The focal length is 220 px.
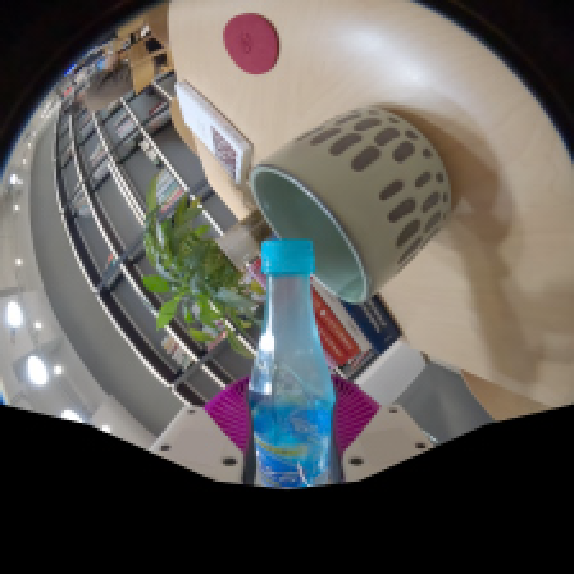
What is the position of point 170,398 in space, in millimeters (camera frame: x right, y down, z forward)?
(-1259, 1200, 1928)

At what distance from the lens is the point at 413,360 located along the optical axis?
6.665ft

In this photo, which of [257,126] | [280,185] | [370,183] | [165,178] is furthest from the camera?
[165,178]

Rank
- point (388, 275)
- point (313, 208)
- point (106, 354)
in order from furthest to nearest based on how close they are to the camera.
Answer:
point (106, 354) > point (313, 208) > point (388, 275)

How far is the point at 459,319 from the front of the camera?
0.561ft

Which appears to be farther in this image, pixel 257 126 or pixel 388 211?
pixel 257 126

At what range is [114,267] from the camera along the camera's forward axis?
4.643 ft

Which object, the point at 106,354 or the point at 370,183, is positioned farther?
the point at 106,354

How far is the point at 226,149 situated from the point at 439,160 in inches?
13.85

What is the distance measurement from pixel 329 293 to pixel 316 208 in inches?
6.67

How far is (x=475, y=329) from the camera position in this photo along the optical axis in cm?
15.4

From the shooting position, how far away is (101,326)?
1704 millimetres

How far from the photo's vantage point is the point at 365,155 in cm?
7.6

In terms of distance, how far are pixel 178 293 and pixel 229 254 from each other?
0.533 feet

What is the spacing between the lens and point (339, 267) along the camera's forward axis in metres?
0.155

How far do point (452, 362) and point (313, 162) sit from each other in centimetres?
30.3

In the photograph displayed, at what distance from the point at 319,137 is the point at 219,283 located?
41.7cm

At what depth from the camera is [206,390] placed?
1963 mm

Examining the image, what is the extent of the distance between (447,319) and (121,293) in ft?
7.752

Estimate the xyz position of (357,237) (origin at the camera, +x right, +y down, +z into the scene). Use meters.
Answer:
(0.025, -0.018, 0.076)

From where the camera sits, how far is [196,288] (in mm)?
404

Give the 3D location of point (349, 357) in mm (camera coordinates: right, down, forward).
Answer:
(97, 112, 331)

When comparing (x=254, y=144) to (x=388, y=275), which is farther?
(x=254, y=144)
